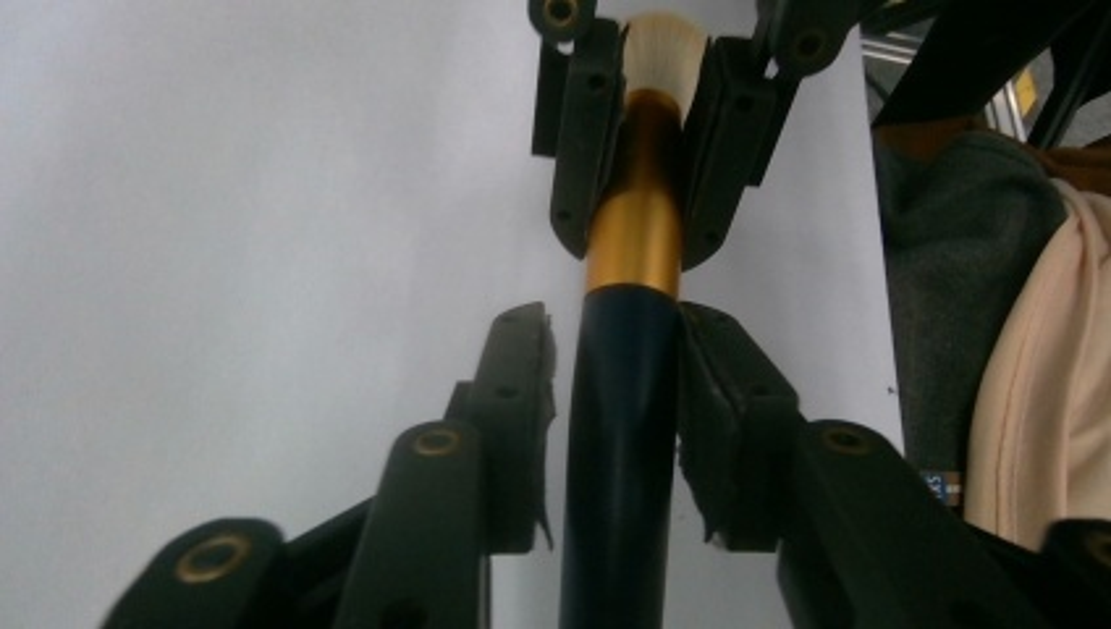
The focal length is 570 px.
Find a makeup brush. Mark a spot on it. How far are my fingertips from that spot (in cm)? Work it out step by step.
Where the fingertips would meet: at (604, 352), depth ≈ 11.4 cm
Makeup brush: at (622, 399), depth ≈ 8.0 cm
Ahead = object depth - fingertip depth = 8.0 - 11.4 = -3.4 cm
Right of the fingertips ≈ 0.0 cm
Down from the fingertips ≈ 0.5 cm
Distance = sqrt(ahead^2 + right^2 + down^2) = sqrt((-3.4)^2 + 0.0^2 + 0.5^2) = 3.4 cm
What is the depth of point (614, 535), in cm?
7.7
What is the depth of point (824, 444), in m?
0.066
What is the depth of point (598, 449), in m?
0.079
